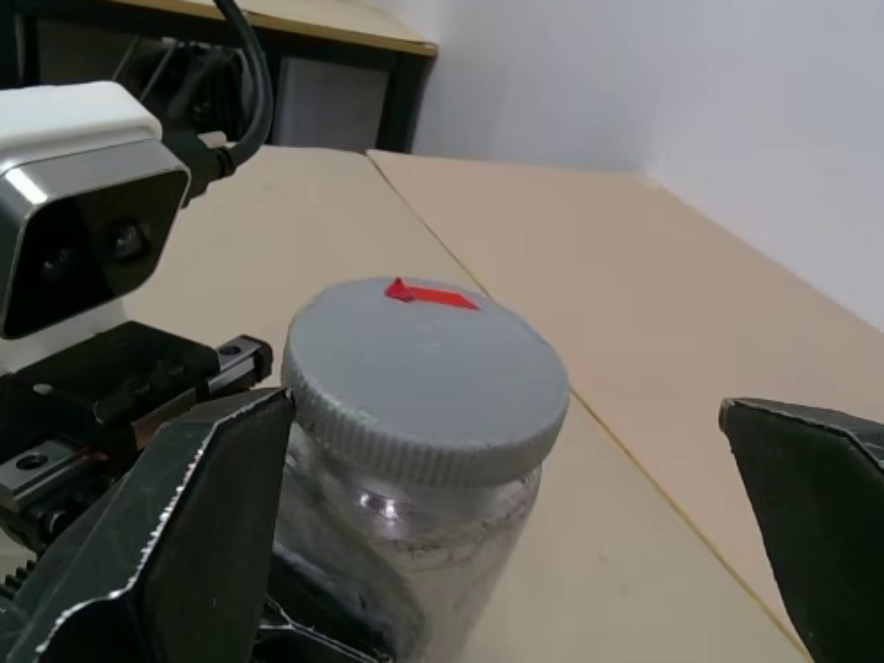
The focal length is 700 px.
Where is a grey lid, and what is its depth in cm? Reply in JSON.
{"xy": [425, 391], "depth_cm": 11.4}
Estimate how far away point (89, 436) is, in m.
0.148
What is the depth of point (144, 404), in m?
0.155
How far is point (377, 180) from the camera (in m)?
0.701
